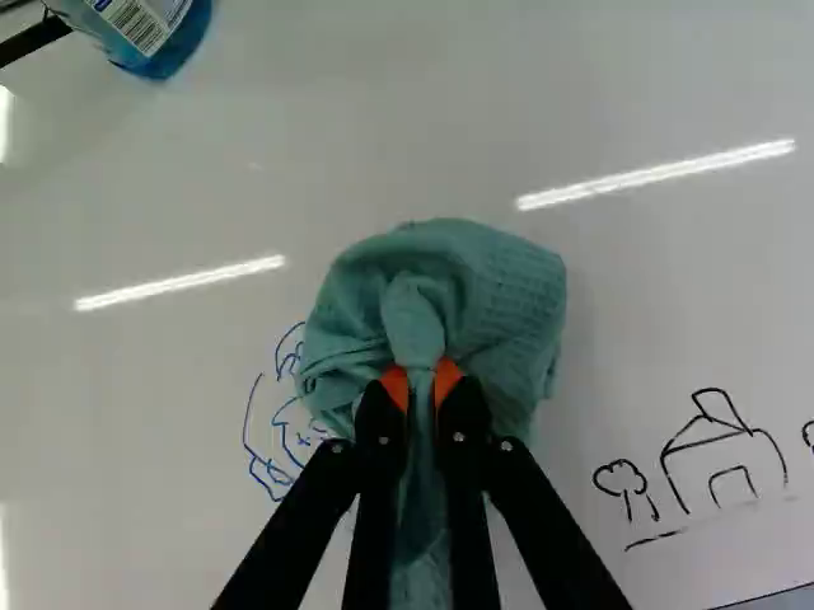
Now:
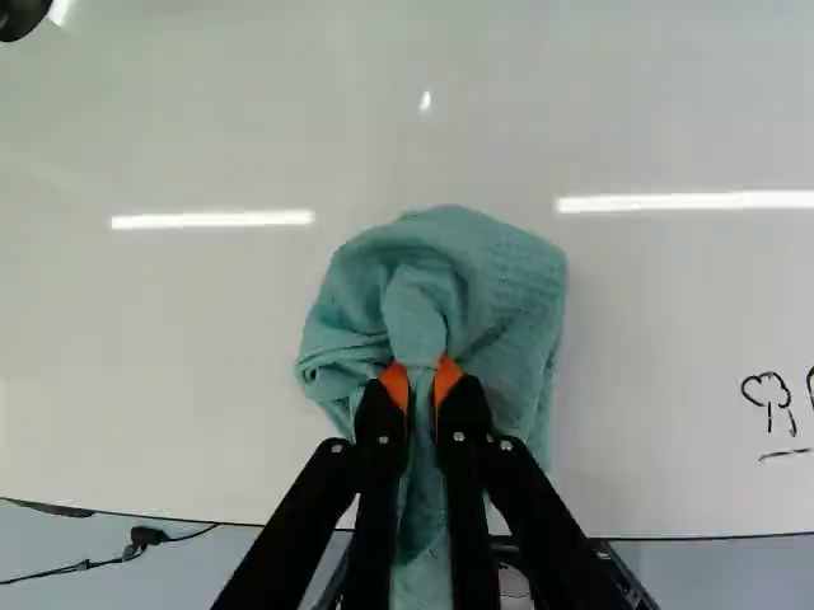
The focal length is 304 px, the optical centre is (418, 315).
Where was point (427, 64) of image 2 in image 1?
[259, 203]
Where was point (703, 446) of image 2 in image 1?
hidden
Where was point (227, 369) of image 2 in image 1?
[121, 531]
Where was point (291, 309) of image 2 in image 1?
[168, 465]
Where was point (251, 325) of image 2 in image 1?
[134, 486]
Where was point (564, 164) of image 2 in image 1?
hidden
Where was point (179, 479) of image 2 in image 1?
out of view
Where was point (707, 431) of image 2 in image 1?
hidden
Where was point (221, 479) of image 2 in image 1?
out of view
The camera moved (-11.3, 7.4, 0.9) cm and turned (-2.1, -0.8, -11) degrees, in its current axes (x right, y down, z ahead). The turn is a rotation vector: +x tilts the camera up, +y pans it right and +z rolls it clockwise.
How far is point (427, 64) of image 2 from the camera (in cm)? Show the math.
Same point in image 1: (259, 203)
Lens distortion: small
Without the rotation = (259, 203) rotated by (2.1, 0.8, 11) degrees = (287, 163)
Disparity in x = 287 - 427 = -140 px
Pixels from centre = 287 - 418 = -131 px
Depth = (focal length · move right - pixels from centre · move ahead) / disparity = (304 · (-11.3) - (-131) · 0.9) / (-140) = (-3435.2 - (-117.9)) / (-140) = -3317.3 / (-140) = 23.7 cm
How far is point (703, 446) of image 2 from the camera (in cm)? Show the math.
Same point in image 1: hidden, so can't triangulate
Depth by eye ≈ 19.0 cm
